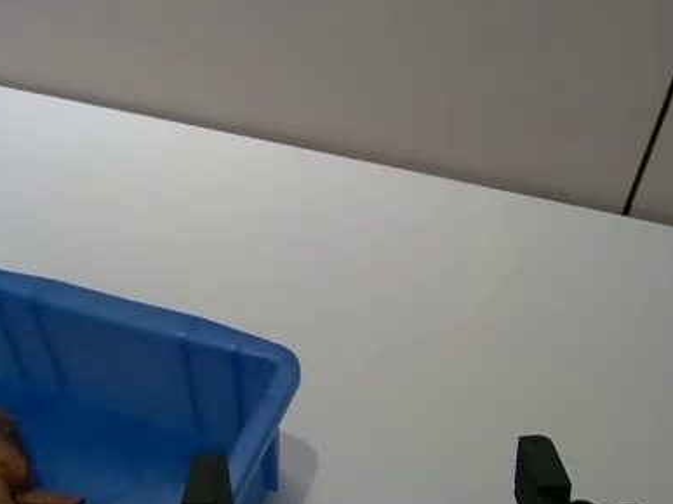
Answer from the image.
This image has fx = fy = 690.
From this vantage point, how far off is the point at (661, 348), in mm? Leave out the unit. -> 385
What distance is the point at (157, 369) from the camera at, in mm? Leave out the unit. -> 302
Tell me the distance from the camera to the point at (169, 13). Report lengths in mm. Leave out the unit. -> 514
From where this photo was taken, how far away is the point at (501, 444), in mm? Leave out the unit. -> 334
Estimate depth: the point at (152, 84). Report lengths in mm. Leave out the unit. -> 558
Tell me the distance from the camera to the point at (155, 372). Report lengths in mm. Leave out the unit. -> 304
Camera-to-point at (414, 475) range, in mm? Leave out the unit. -> 319
